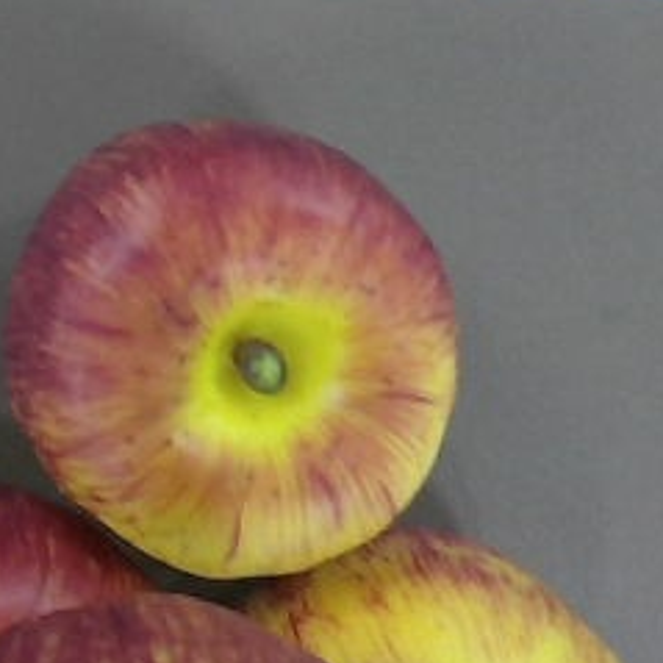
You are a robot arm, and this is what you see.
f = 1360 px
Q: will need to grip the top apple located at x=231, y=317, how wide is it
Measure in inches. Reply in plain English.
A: The breadth of the top apple located at x=231, y=317 is about 2.5 inches.
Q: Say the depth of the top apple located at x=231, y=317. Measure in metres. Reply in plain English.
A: The distance between the lens and the top apple located at x=231, y=317 is 0.186 metres.
